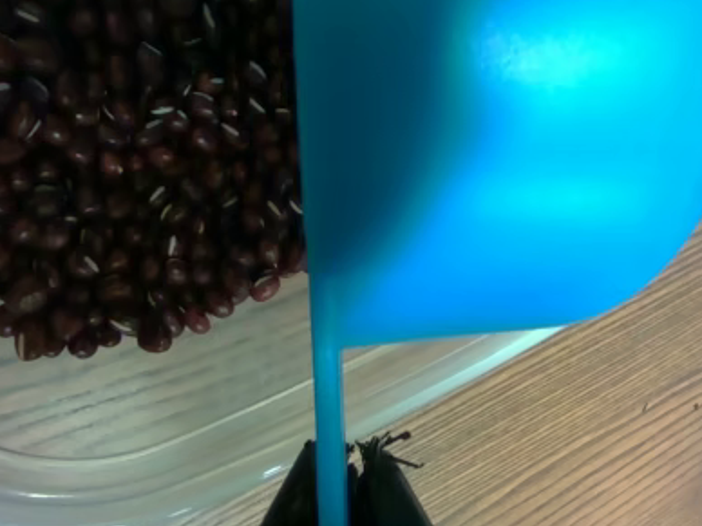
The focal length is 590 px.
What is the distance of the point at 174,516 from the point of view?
0.633 feet

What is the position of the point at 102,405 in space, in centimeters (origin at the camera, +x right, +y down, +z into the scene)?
(-7.1, 4.1, 16.8)

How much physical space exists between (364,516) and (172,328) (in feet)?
0.22

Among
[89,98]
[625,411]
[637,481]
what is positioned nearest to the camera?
[89,98]

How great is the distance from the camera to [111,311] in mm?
121

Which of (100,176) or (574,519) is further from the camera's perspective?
(574,519)

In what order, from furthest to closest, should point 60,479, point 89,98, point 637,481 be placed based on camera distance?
1. point 637,481
2. point 60,479
3. point 89,98

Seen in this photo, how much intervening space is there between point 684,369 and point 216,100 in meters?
0.27

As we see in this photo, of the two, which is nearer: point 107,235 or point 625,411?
point 107,235

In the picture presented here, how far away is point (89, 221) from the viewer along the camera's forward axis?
0.12 meters

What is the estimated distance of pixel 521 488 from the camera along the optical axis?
268 mm

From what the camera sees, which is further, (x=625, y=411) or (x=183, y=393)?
(x=625, y=411)

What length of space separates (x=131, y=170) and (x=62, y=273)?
0.02m

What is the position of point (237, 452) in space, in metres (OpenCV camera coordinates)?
(-0.037, 0.063, 0.194)

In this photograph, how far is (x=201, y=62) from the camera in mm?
115

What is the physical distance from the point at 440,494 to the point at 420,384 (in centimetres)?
6.1

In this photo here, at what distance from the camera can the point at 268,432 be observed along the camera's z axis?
0.645ft

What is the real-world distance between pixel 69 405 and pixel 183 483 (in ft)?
0.15

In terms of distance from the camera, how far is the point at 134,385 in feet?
0.56

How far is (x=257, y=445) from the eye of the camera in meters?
0.20

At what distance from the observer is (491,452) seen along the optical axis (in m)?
0.25

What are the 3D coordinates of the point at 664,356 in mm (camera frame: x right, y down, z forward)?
(150, 45, 277)
